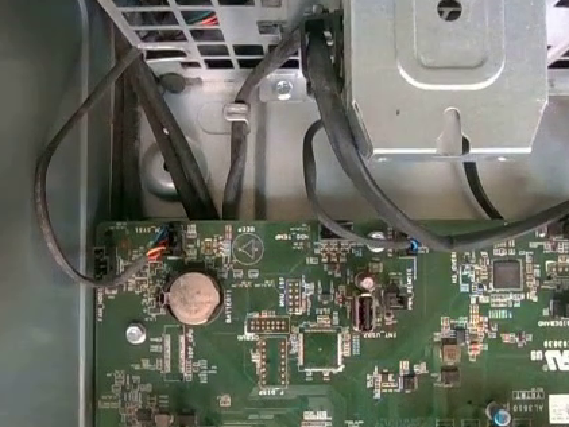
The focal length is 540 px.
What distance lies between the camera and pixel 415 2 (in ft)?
0.437

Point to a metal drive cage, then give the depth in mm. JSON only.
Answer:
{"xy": [445, 41], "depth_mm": 132}

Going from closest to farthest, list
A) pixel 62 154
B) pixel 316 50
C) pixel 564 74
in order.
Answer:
pixel 316 50 < pixel 62 154 < pixel 564 74

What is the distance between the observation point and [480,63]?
131 mm

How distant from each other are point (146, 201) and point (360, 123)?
0.127 meters

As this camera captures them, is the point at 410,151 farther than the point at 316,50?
No

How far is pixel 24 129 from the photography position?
6.66 inches

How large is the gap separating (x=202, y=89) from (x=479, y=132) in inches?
5.43

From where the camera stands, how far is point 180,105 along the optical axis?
0.235m

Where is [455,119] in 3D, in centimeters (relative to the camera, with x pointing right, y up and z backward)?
(4.2, 2.3, -13.1)

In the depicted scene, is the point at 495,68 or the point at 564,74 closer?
the point at 495,68

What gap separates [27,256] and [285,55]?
0.109 m

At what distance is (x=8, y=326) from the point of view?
0.156 metres

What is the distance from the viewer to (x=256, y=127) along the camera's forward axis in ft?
0.758

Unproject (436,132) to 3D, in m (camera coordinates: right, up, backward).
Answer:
(0.037, 0.020, -0.130)

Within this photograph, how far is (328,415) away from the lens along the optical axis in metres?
0.203

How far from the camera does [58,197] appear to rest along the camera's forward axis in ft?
0.622

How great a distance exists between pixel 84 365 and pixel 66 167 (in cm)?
7.5
